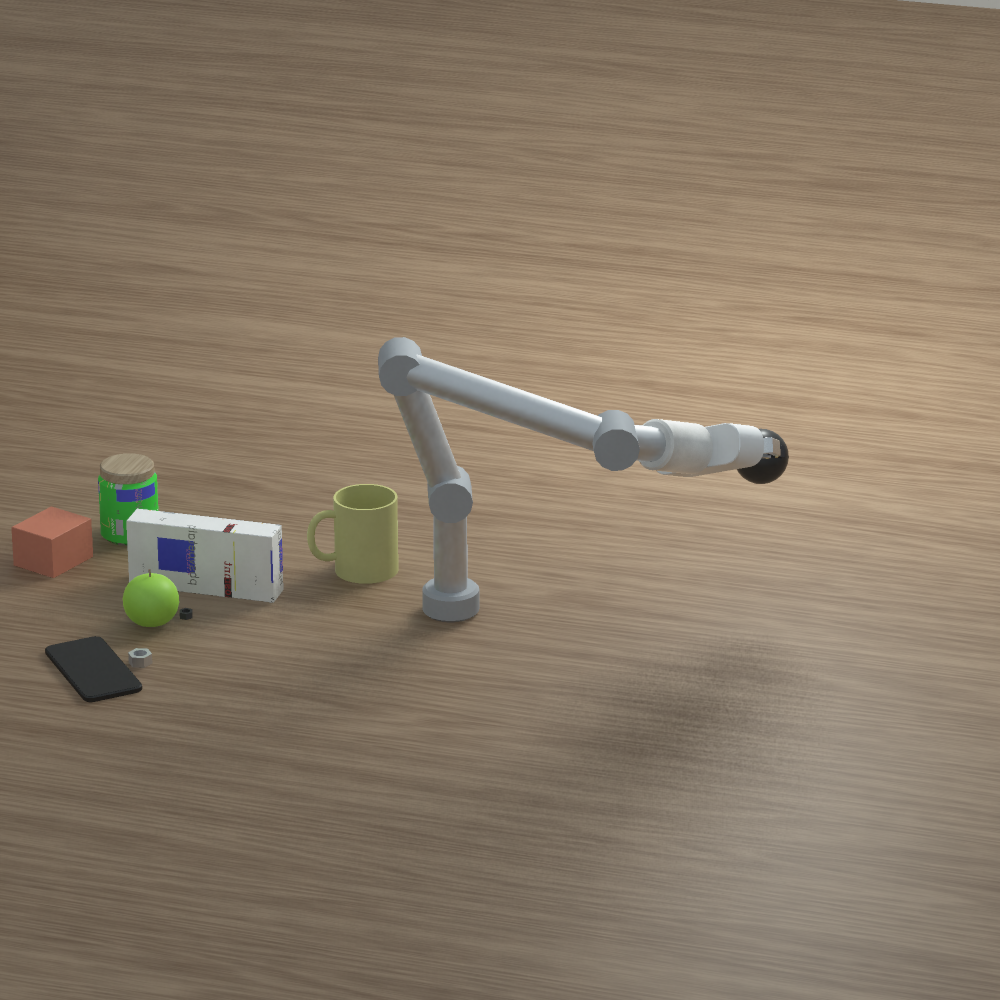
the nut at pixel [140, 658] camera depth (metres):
4.75
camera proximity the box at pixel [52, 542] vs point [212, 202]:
box at pixel [52, 542]
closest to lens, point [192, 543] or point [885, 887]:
point [885, 887]
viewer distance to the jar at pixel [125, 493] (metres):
5.04
